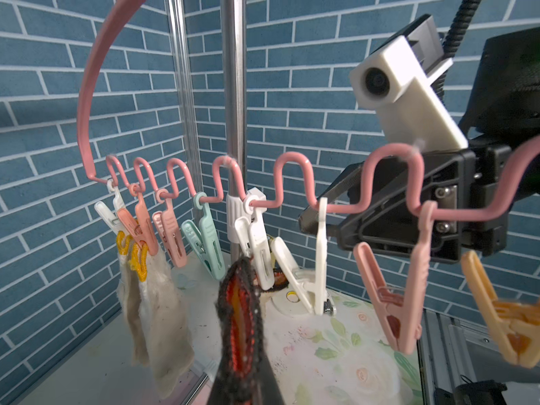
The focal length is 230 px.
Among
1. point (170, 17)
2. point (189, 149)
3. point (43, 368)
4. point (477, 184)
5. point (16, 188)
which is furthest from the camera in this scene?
point (189, 149)

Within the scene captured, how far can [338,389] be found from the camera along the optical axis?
458 millimetres

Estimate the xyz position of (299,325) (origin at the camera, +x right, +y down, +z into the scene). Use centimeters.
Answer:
(7.3, 29.5, 57.4)

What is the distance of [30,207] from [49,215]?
0.034 metres

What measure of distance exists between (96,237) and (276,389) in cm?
60.8

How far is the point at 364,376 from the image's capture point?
0.488 m

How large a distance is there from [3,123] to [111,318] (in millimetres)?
473

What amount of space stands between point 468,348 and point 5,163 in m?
1.019

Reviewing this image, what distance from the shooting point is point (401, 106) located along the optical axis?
7.01 inches

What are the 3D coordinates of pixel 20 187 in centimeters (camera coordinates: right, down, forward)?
(-44.9, -2.6, 35.6)

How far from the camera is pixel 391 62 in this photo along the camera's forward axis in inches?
6.27

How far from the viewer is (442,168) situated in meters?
0.163

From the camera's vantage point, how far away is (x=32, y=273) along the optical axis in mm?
387

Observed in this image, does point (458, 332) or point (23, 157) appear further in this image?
point (458, 332)

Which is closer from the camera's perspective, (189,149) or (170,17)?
(170,17)

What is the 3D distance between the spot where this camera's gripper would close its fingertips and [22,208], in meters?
0.521

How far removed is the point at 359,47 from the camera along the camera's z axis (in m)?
0.506

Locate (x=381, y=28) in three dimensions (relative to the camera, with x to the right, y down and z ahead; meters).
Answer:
(0.208, -0.308, 0.483)

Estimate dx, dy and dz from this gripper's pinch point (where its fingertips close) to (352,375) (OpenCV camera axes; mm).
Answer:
(185, 288, 396)

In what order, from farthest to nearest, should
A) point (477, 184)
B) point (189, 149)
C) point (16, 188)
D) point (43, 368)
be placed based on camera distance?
point (189, 149), point (43, 368), point (16, 188), point (477, 184)

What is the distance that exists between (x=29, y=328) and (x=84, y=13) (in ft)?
1.959

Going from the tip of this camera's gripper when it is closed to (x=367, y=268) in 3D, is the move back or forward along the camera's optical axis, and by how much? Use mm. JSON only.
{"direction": "forward", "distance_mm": 53}

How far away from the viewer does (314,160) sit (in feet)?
2.043

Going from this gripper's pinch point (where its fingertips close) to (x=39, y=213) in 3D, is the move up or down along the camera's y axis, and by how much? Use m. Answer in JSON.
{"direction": "up", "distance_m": 0.038}

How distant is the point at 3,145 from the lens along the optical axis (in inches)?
13.06

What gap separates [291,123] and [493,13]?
0.362 metres

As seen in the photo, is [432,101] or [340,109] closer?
[432,101]
